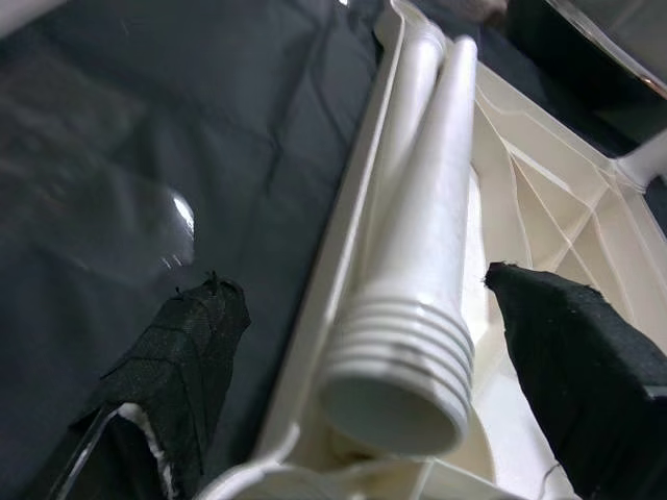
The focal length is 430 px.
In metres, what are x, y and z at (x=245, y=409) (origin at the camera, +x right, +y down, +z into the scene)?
(-0.036, 0.062, 0.164)

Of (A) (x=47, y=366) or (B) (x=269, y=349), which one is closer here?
(A) (x=47, y=366)

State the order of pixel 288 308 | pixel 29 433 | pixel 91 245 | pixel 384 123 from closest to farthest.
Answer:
pixel 29 433
pixel 91 245
pixel 288 308
pixel 384 123

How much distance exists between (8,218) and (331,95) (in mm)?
230

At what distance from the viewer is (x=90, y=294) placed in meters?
0.16

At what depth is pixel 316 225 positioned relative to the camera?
0.793 feet

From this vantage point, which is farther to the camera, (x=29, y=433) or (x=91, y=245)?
(x=91, y=245)

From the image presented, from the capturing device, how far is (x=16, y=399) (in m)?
0.13

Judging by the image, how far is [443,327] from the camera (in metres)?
0.12

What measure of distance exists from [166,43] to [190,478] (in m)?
0.26

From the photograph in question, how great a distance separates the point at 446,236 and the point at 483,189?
0.646ft

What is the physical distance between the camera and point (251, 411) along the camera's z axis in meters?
0.17

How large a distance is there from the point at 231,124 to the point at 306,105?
70 millimetres

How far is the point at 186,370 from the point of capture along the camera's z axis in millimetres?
69

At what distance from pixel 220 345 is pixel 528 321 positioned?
0.210 ft

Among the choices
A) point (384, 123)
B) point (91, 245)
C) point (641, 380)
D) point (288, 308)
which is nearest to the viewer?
point (641, 380)

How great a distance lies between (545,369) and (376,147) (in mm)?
202

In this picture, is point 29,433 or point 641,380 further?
point 29,433

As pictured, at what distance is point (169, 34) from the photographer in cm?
26.1

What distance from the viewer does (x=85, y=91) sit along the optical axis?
0.21m

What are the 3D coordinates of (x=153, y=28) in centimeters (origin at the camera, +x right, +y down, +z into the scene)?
(-11.1, -13.4, 25.6)

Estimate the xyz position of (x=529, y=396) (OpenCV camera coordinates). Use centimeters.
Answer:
(3.9, 3.0, 8.7)

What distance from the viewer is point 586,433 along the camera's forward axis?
0.07 metres
